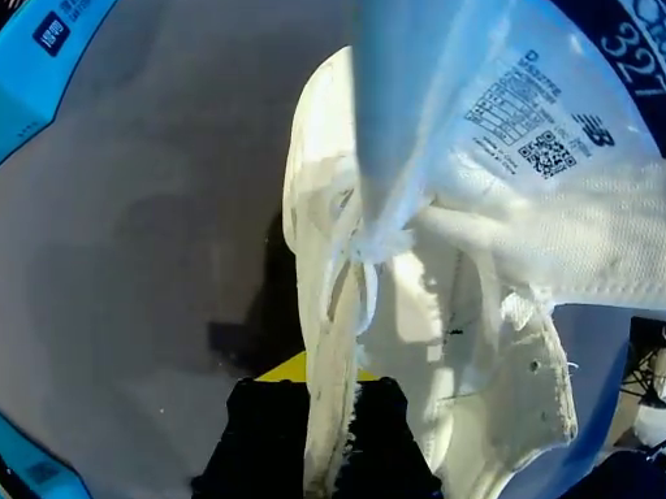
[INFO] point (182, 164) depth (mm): 161
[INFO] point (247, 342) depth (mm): 150
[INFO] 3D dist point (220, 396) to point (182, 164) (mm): 156
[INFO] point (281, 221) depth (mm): 159
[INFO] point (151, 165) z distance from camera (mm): 160
